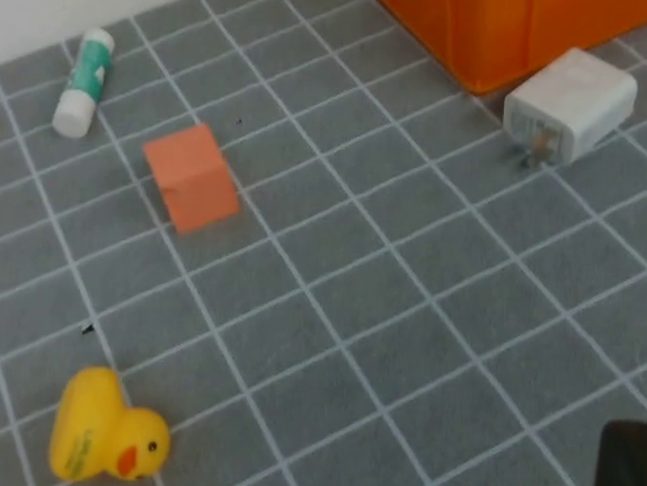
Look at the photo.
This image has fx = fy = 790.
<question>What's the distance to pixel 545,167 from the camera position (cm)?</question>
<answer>45.1</answer>
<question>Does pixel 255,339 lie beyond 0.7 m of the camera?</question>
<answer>No.</answer>
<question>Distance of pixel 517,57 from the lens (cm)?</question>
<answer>49.1</answer>
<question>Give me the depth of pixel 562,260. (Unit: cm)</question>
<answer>40.9</answer>
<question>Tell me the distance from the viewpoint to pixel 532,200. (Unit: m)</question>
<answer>0.437</answer>
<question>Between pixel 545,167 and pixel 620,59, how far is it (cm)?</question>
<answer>10.7</answer>
